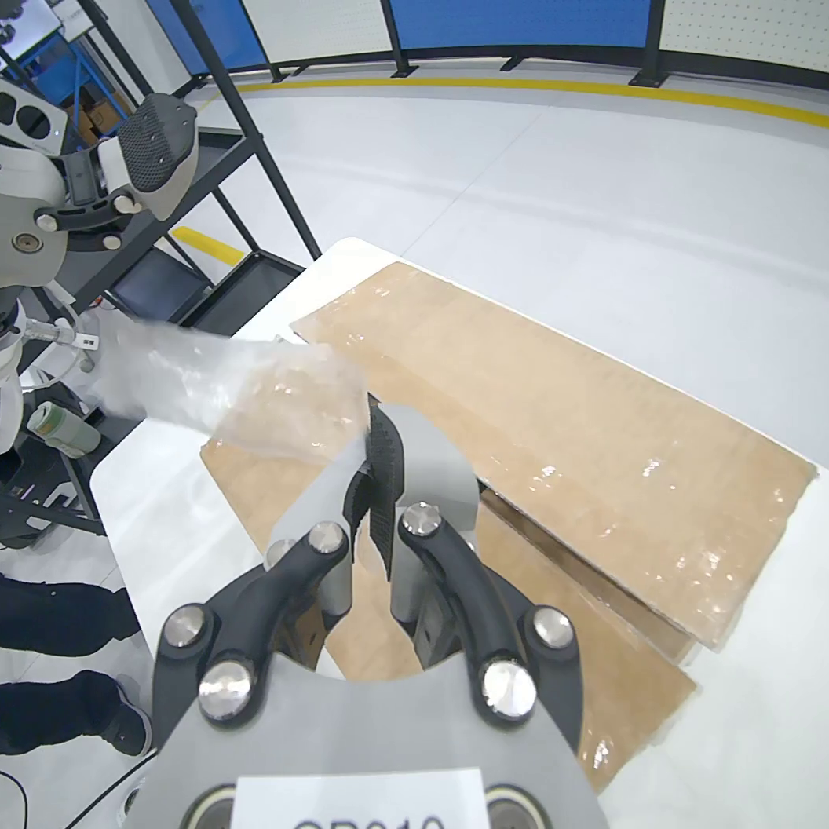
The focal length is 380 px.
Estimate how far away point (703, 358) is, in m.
0.958
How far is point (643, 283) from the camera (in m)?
1.113
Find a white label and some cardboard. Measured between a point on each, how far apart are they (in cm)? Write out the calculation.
White label: at (422, 798), depth: about 5.6 cm
Cardboard: at (670, 496), depth: about 18.9 cm
Gap across the image: about 14.0 cm
Depth gap = 18.9 - 5.6 = 13.3 cm
Total distance = sqrt(gap across the image^2 + depth gap^2) = sqrt(14.0^2 + 13.3^2) = 19.3 cm
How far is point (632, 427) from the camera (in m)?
0.214
